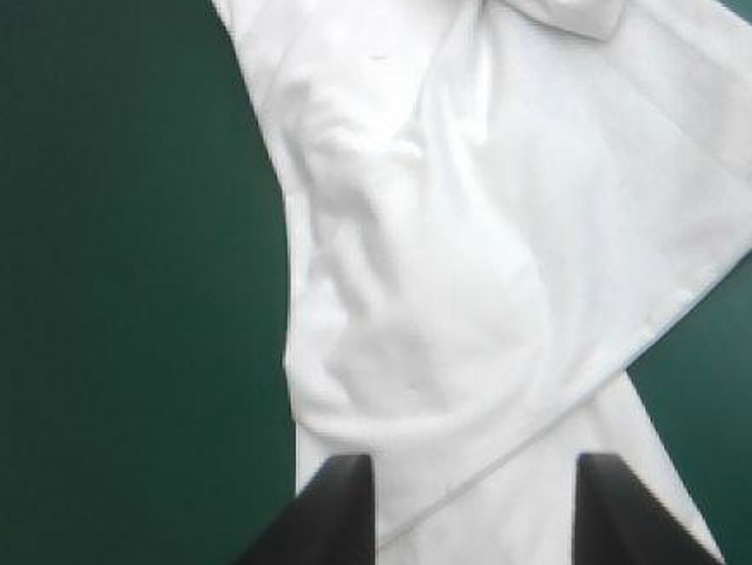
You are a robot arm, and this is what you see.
the T-shirt located at 479,212 ahead of fingertips along the approach axis (mm) = 282
